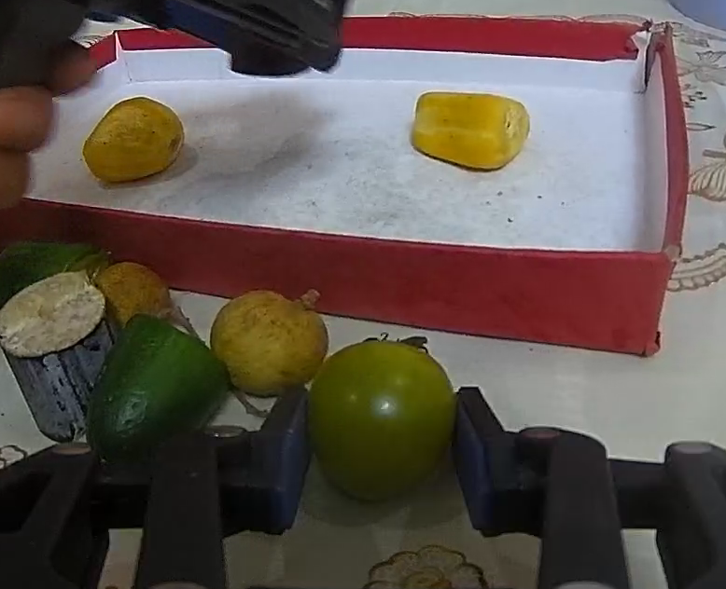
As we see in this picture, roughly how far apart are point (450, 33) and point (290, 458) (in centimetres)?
28.5

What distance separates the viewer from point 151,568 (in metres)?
0.065

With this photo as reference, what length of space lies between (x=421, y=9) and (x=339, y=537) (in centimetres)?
41.3

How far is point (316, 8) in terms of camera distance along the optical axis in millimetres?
185

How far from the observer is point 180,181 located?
0.295 meters

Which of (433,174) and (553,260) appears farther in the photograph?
(433,174)

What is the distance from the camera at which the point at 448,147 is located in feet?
0.906

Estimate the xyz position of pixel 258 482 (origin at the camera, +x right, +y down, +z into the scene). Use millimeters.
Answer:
(-14, 26, 93)

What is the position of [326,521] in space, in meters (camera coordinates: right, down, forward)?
(-0.009, 0.053, 0.157)

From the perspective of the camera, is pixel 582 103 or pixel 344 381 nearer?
pixel 344 381

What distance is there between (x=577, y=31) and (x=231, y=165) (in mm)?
179

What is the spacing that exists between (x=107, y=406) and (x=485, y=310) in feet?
0.339

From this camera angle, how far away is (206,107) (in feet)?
1.172

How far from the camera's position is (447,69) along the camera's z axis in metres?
0.344

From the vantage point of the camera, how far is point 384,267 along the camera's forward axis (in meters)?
0.192

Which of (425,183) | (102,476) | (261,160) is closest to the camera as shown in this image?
(102,476)

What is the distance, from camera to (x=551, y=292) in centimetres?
18.1

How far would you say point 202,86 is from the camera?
1.264ft

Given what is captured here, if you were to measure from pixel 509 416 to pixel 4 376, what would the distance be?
6.23 inches

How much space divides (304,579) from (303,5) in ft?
0.483

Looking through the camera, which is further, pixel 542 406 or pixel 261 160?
pixel 261 160

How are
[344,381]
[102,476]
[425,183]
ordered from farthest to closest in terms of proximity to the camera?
1. [425,183]
2. [344,381]
3. [102,476]

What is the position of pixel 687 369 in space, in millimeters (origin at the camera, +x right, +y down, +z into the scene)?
(91, 23, 181)
